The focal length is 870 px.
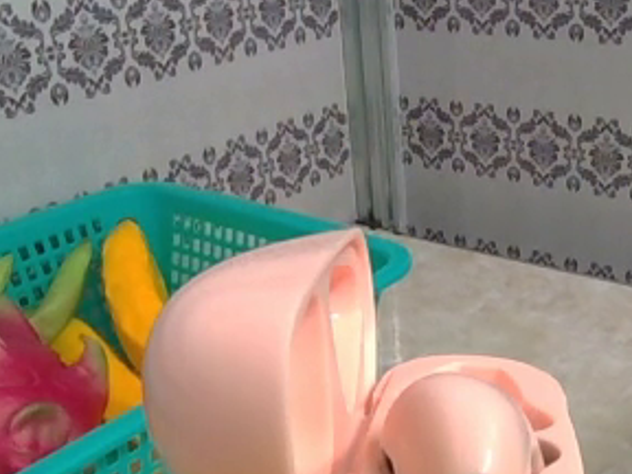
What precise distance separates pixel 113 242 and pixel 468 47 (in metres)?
0.367

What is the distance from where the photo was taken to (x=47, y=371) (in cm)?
43.6

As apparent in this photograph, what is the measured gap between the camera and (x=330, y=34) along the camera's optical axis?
2.635 feet

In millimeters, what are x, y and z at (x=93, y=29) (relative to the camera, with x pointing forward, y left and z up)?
(626, 151, 143)

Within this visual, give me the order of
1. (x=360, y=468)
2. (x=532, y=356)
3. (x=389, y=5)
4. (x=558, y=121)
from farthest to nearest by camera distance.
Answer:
(x=389, y=5)
(x=558, y=121)
(x=532, y=356)
(x=360, y=468)

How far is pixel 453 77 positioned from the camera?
30.96 inches

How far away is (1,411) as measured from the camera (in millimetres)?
405

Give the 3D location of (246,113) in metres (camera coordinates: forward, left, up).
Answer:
(0.745, 0.055, 0.104)

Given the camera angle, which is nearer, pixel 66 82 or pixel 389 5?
pixel 66 82

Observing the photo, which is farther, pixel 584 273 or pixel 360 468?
pixel 584 273

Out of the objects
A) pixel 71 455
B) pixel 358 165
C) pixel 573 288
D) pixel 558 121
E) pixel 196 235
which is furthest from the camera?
pixel 358 165

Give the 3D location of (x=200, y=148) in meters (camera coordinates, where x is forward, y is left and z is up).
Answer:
(0.715, 0.089, 0.071)

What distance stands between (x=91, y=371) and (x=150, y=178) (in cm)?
25.2

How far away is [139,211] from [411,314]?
0.678ft

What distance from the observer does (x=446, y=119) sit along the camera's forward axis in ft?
2.650

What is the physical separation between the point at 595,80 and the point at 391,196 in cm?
25.0

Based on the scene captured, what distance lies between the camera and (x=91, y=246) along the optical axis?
56.7 cm

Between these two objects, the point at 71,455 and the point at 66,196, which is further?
the point at 66,196

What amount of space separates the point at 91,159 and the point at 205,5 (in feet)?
0.502

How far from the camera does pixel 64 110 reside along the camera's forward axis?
621 millimetres

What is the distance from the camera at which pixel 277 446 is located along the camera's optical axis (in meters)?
0.068

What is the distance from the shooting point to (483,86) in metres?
0.767

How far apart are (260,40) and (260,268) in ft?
2.247
